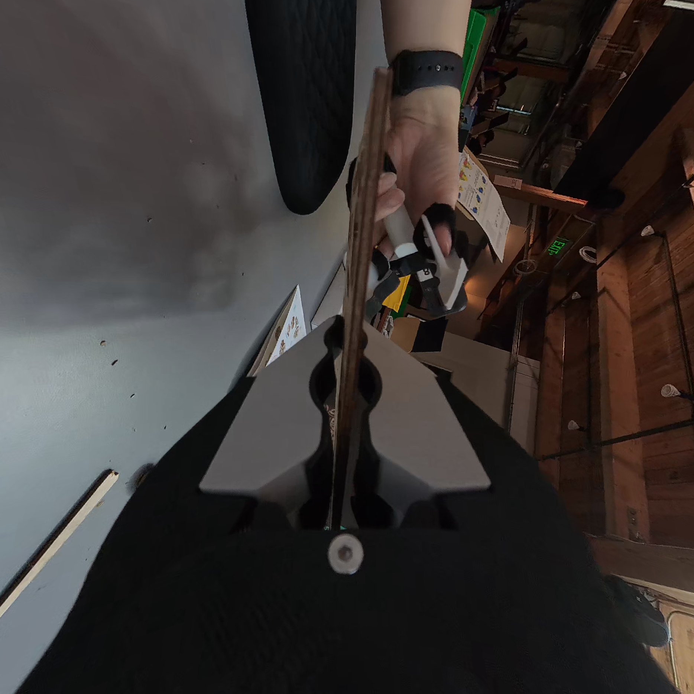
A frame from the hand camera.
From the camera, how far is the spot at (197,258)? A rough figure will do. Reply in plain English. The camera is 18 centimeters from the spot at (197,258).
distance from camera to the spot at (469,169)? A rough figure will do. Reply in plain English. About 119 centimeters from the camera.
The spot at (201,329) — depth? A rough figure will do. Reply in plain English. Somewhere near 21 centimeters.
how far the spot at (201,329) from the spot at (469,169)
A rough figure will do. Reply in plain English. Best guess: 134 centimeters.
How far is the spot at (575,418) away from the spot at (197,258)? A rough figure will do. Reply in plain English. Somewhere around 519 centimeters.
